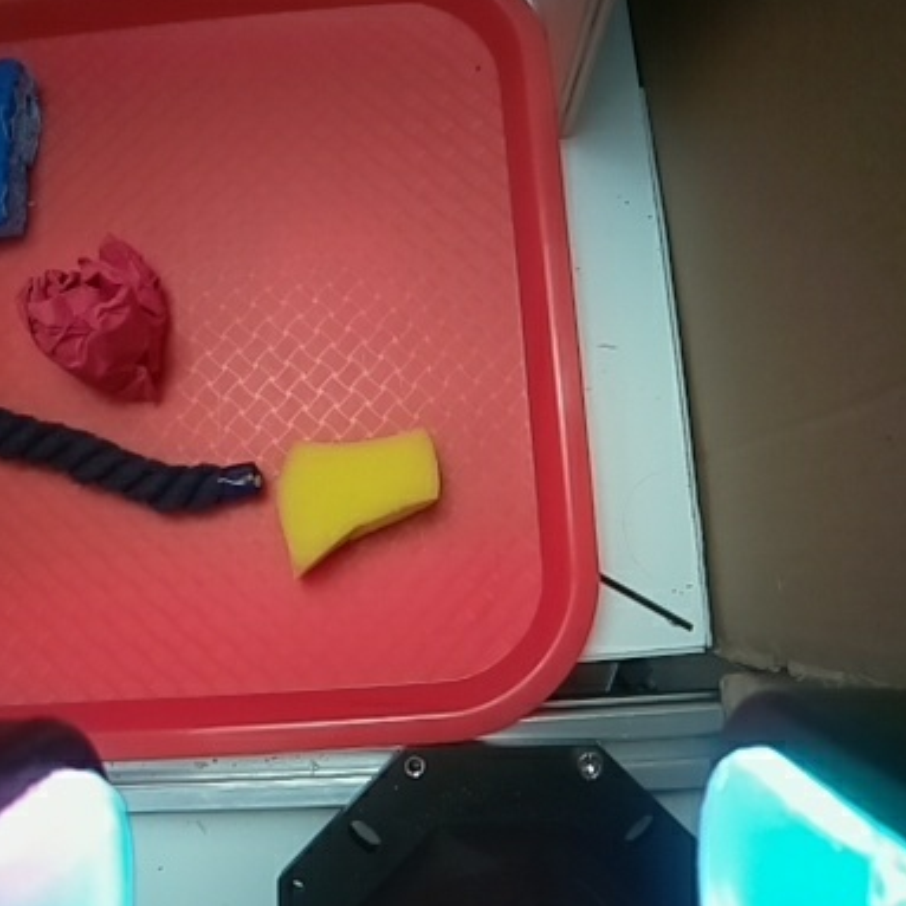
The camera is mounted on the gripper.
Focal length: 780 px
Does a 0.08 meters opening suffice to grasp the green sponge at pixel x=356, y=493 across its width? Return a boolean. True
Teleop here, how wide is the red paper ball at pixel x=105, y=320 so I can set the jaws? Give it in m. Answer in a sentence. The estimated width of the red paper ball at pixel x=105, y=320 is 0.048 meters.
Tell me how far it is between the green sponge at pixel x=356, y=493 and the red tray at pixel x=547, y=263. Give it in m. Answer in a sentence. The distance of the green sponge at pixel x=356, y=493 from the red tray at pixel x=547, y=263 is about 0.111 meters.
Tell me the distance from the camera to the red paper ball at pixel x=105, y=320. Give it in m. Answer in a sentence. The camera sees the red paper ball at pixel x=105, y=320 at a depth of 0.260 meters.
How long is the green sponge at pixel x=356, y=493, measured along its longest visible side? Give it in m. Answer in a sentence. The actual length of the green sponge at pixel x=356, y=493 is close to 0.061 meters.
